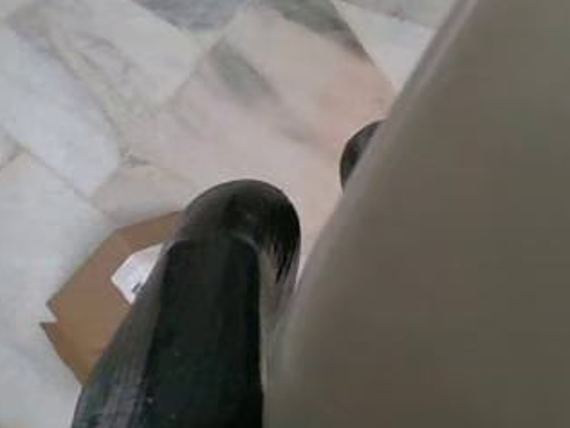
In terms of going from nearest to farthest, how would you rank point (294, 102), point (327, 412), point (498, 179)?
1. point (498, 179)
2. point (327, 412)
3. point (294, 102)

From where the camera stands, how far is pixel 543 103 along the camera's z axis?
2.86 inches

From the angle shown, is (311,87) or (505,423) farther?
(311,87)

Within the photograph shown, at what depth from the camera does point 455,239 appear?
0.264 ft

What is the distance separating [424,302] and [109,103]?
0.979 m

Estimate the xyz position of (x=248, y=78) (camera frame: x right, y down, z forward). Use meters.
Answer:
(-0.054, -0.194, 1.057)

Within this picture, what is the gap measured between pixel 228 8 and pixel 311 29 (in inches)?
5.32

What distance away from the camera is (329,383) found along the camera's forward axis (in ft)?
0.313

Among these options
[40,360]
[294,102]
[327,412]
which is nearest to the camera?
[327,412]

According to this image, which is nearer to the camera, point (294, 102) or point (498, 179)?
point (498, 179)

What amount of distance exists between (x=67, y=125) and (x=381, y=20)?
506mm

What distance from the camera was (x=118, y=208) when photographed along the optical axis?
3.001 ft

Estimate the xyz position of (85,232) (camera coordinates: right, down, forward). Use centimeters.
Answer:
(-24.6, 2.3, 89.4)

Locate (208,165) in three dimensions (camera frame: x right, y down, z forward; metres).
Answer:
(-0.101, -0.063, 0.962)

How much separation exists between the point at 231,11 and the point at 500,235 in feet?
3.638

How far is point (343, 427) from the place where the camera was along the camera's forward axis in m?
0.097

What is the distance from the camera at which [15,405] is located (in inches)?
30.29

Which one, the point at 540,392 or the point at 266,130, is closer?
the point at 540,392

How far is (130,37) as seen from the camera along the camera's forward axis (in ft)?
3.579

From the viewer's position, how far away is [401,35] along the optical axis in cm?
113.2

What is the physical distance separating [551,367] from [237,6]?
1.122 meters

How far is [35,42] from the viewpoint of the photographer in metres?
1.072
